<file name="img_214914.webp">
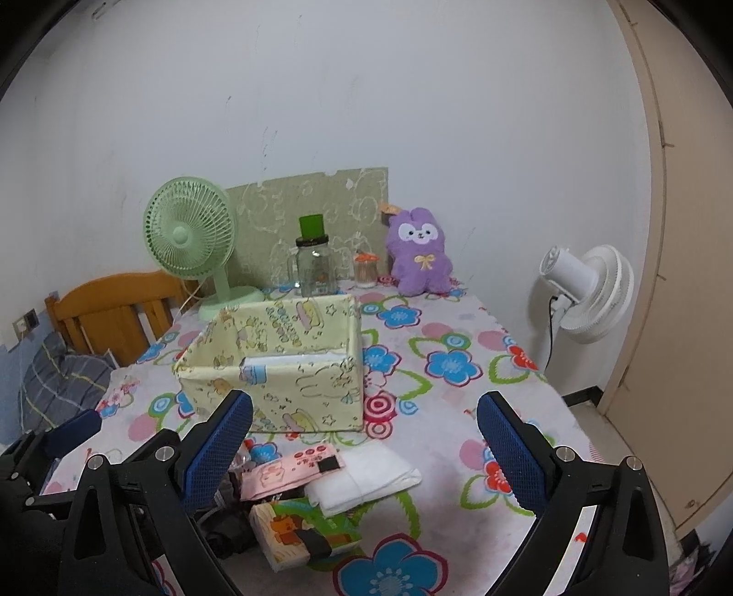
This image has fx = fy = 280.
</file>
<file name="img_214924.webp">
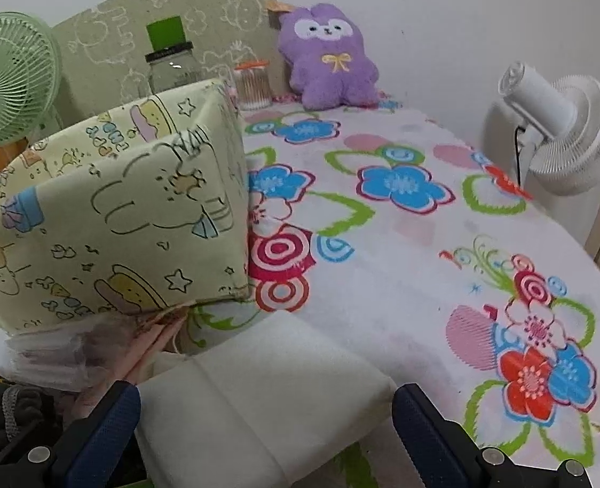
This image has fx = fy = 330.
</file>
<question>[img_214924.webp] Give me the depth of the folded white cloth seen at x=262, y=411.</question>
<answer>102 mm, roughly.</answer>
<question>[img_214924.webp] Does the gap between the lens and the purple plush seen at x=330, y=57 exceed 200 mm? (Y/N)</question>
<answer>Y</answer>
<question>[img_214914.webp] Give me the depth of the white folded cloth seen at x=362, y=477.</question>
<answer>200 mm or so.</answer>
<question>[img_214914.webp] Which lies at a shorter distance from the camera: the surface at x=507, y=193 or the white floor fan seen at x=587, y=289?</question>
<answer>The white floor fan seen at x=587, y=289 is closer.</answer>
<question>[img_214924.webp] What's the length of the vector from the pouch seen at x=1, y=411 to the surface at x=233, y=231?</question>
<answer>About 136 mm.</answer>
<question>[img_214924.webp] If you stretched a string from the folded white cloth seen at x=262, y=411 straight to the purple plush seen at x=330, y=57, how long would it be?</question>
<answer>Close to 473 mm.</answer>
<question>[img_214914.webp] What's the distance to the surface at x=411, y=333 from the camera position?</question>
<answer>462 mm or so.</answer>
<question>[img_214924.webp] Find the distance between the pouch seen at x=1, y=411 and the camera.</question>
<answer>The camera is 81 mm from the pouch seen at x=1, y=411.</answer>
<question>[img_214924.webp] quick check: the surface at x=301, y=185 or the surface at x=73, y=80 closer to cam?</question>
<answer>Looks like the surface at x=301, y=185.</answer>
